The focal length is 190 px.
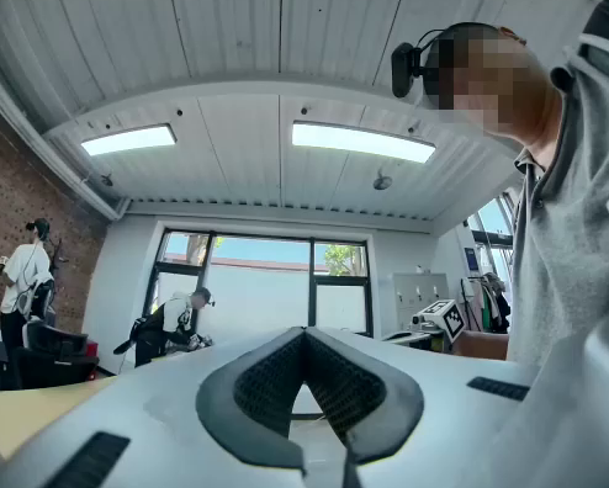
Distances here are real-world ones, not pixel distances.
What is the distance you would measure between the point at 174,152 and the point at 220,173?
626 mm

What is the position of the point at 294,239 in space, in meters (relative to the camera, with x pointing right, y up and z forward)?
(-0.185, 0.076, 3.294)

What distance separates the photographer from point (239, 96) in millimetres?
1311

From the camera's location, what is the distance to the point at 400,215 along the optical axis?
3.162 meters

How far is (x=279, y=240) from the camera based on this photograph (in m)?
3.277

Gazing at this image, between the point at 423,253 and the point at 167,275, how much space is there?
4.602m

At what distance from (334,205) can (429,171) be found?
57.75 inches

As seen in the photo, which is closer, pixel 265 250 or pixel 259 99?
pixel 259 99

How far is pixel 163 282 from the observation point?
268.6 centimetres

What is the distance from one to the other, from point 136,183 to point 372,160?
3.463 m

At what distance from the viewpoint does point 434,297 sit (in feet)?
7.528

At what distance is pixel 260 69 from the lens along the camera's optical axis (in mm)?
1097

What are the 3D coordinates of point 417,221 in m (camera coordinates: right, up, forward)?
(2.178, 0.429, 3.281)

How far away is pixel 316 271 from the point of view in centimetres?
313.4

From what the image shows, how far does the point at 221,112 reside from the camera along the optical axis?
4.709 feet

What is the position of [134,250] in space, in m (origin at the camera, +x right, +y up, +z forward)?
(-2.878, -0.138, 2.513)

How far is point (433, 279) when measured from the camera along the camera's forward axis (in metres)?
2.411

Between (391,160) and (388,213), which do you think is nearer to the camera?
(391,160)

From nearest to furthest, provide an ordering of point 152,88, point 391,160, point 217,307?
point 152,88 → point 391,160 → point 217,307

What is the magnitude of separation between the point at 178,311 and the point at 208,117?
202.2 centimetres

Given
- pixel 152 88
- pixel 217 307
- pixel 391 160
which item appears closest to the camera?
pixel 152 88

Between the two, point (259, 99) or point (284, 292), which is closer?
point (259, 99)

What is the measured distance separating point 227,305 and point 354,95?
306.4cm
